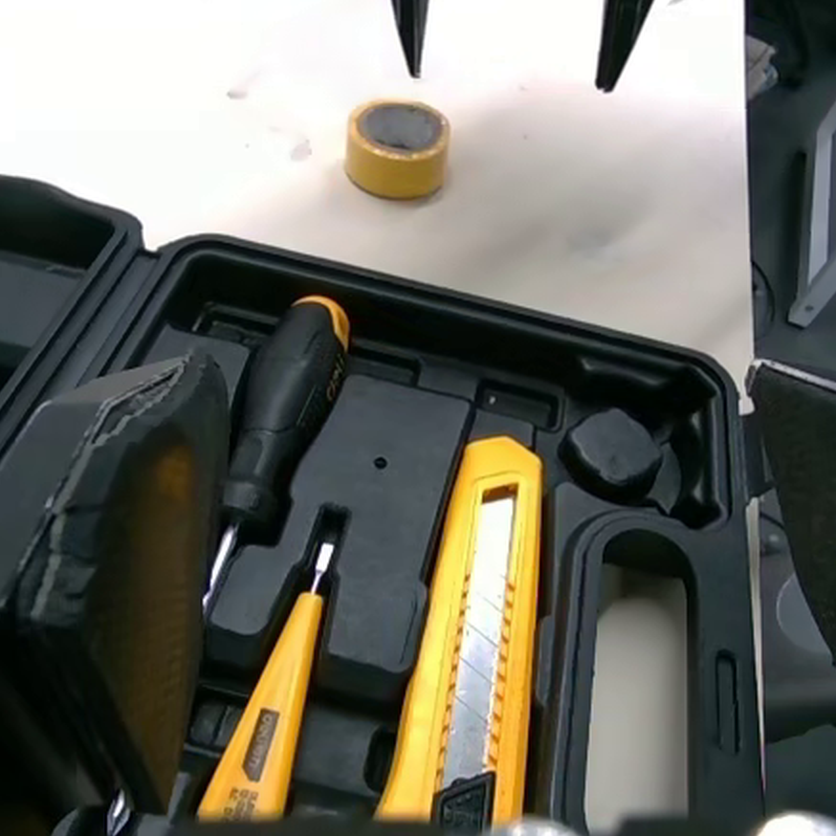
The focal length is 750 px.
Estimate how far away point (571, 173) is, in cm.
38.2
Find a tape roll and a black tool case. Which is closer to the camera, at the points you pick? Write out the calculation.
Tape roll: pixel (395, 138), depth: about 33.8 cm
Black tool case: pixel (58, 297), depth: about 22.2 cm
Compare the depths: 22.2 < 33.8
Closer: black tool case
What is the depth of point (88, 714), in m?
0.06
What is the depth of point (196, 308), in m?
0.25
